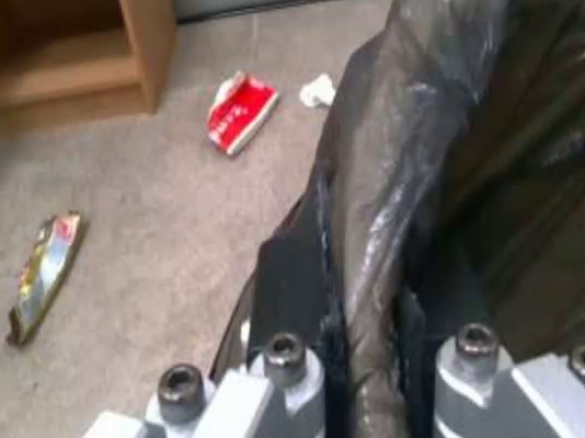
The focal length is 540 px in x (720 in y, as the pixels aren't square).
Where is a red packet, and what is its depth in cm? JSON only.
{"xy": [241, 111], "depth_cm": 100.9}
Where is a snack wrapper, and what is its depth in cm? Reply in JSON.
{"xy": [44, 277], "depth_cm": 81.0}
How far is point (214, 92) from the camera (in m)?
1.12
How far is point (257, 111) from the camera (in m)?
1.02
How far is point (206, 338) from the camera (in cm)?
72.8
